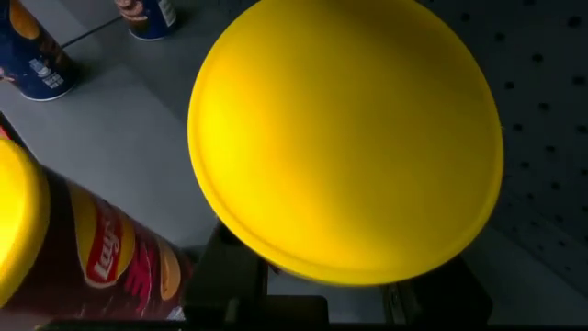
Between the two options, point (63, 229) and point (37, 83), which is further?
point (37, 83)

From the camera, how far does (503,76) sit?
0.212 metres

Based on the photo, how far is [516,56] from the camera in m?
0.198

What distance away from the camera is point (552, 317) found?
0.873 feet

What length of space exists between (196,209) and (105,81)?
8.27 inches

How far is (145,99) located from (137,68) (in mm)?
54

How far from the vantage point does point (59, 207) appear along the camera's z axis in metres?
0.097

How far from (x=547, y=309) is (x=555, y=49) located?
0.231 meters

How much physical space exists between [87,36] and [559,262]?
0.596m

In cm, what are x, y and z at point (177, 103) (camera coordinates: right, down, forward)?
(-13.7, -7.5, 35.4)

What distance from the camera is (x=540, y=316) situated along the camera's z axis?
26.6 cm

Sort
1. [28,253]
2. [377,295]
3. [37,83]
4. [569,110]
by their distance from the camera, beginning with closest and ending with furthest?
[28,253] < [569,110] < [377,295] < [37,83]

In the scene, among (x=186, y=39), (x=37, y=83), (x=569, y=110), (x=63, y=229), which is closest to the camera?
(x=63, y=229)

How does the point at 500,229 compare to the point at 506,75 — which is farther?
the point at 500,229

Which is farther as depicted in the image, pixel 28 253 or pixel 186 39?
pixel 186 39

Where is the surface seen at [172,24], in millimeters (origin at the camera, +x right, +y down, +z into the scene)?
(-158, -186, 389)

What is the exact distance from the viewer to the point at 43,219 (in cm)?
7.8

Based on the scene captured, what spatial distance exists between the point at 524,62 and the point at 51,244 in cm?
26.6

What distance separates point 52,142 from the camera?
322 millimetres

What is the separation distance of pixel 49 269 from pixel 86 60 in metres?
0.381

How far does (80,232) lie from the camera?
105 mm

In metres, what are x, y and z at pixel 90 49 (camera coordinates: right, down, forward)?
(-0.263, -0.152, 0.386)

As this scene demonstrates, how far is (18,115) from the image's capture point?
0.335 metres
